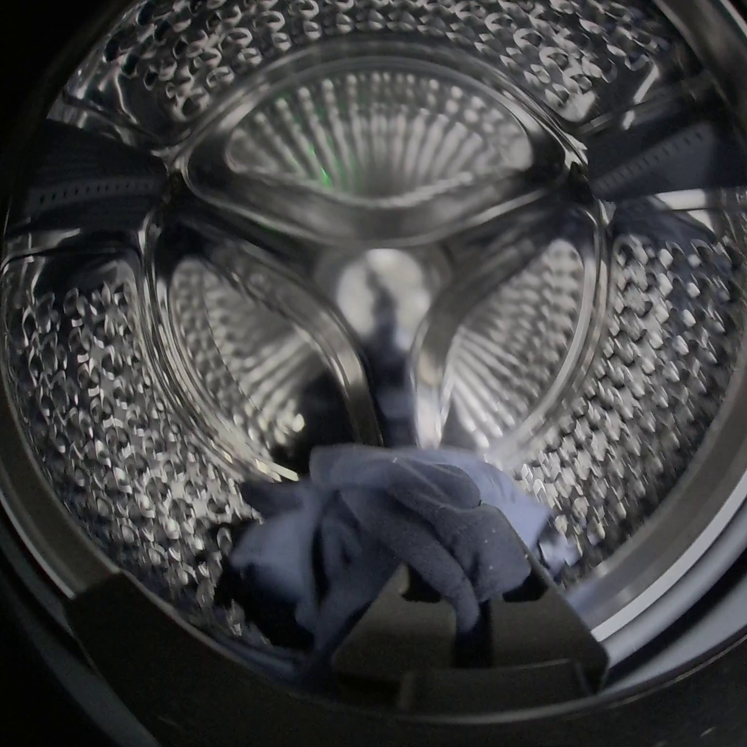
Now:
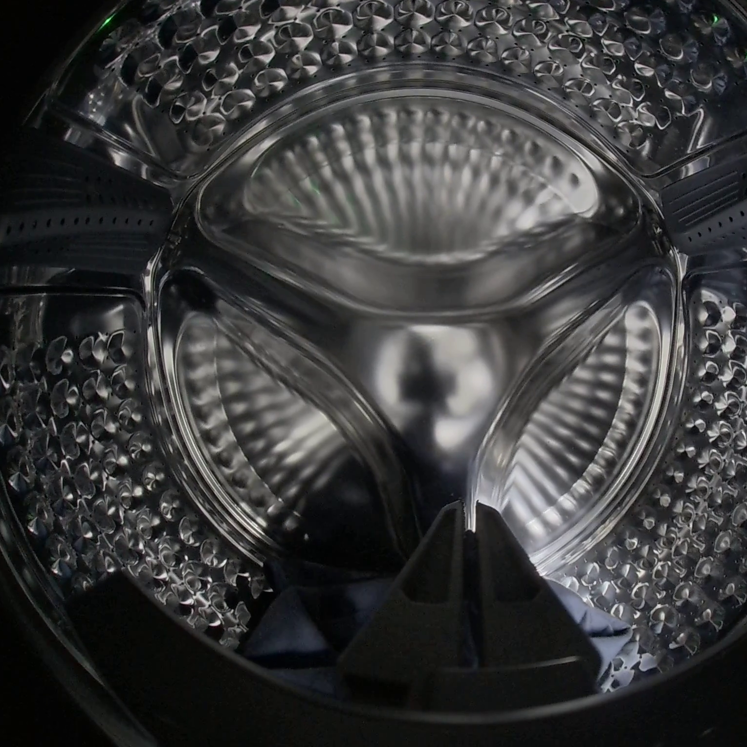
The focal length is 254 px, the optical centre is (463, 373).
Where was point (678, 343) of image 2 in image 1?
[602, 280]
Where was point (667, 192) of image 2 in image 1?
[589, 146]
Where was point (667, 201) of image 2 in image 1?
[589, 153]
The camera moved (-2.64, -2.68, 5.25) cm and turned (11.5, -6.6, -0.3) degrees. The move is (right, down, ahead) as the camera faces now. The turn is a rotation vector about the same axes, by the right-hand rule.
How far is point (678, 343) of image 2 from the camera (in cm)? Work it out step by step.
Match in image 1: (602, 280)
Lens distortion: too large to triangulate
Depth ≈ 20.8 cm
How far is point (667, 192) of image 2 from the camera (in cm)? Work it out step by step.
Match in image 1: (589, 146)
Lens distortion: too large to triangulate
Depth ≈ 14.6 cm
